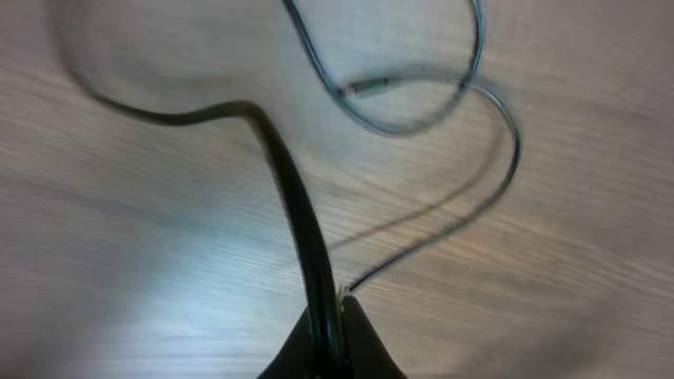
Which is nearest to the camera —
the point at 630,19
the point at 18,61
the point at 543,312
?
the point at 18,61

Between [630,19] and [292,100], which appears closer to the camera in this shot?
[292,100]

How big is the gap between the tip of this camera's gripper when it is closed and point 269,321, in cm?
21.1

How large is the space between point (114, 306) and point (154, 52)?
18.8cm

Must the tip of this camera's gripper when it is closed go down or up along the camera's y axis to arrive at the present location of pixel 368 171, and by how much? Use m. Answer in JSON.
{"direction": "up", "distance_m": 0.048}

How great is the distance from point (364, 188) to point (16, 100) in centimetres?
22.8

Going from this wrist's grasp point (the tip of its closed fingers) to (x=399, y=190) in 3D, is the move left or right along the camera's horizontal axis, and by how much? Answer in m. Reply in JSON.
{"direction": "right", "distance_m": 0.049}

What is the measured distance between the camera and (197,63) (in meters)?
0.215

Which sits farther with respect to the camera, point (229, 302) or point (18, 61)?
point (229, 302)

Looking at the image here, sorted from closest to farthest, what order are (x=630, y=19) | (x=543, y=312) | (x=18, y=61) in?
(x=18, y=61), (x=630, y=19), (x=543, y=312)

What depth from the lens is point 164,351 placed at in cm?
27.6

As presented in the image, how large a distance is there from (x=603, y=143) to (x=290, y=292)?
0.293m

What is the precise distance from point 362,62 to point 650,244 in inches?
13.41

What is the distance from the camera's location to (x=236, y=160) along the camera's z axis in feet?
0.781

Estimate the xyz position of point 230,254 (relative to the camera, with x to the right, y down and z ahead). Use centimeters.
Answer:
(-8.2, 4.9, 25.9)

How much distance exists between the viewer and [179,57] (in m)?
0.212

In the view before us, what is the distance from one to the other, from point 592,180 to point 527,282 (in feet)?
0.356

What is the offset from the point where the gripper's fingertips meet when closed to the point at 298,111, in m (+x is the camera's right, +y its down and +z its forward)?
(-0.026, -0.088, 0.140)

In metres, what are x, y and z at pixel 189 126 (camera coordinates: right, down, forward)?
(-0.099, -0.042, 0.226)

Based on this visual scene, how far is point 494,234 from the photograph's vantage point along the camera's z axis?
0.975ft

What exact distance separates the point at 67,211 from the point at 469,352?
1.187 feet

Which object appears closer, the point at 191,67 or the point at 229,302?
the point at 191,67

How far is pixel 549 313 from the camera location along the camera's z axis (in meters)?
0.340

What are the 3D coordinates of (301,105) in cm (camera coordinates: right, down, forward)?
(-2.5, -5.8, 23.4)

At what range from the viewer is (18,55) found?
7.76 inches

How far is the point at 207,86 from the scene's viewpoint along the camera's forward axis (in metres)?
0.220

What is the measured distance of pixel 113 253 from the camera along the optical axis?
0.797 ft
